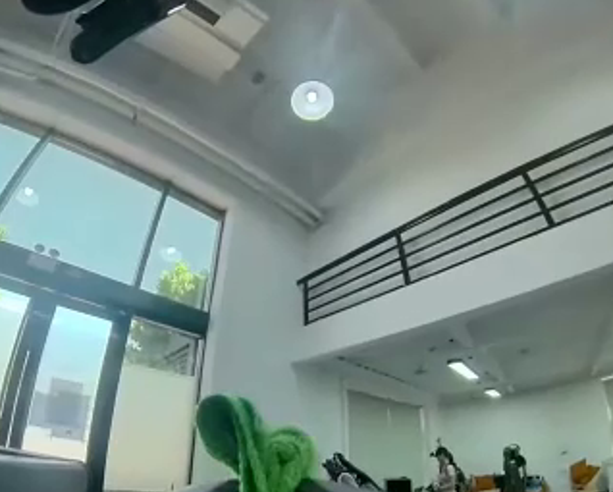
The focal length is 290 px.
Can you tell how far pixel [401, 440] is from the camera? About 14.6 feet.
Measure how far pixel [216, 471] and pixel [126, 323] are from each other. About 5.7 feet.
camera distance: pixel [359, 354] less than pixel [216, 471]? No.
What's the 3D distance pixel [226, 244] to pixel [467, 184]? About 9.3 feet.
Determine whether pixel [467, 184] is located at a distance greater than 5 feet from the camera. Yes.
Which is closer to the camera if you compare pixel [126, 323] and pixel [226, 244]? Pixel [126, 323].
